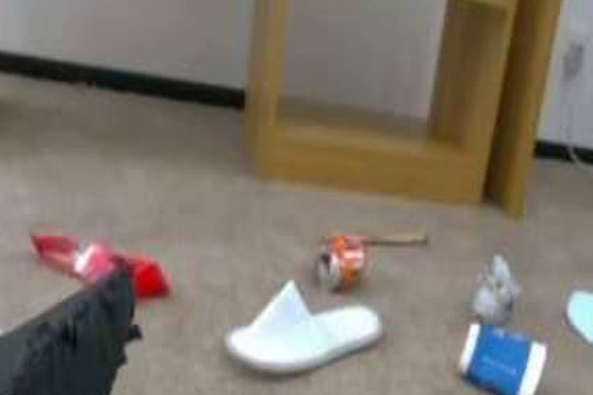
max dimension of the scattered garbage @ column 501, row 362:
11.5 cm.
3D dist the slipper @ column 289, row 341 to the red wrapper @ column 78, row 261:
35.9 cm.
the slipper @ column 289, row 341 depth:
92.8 cm.
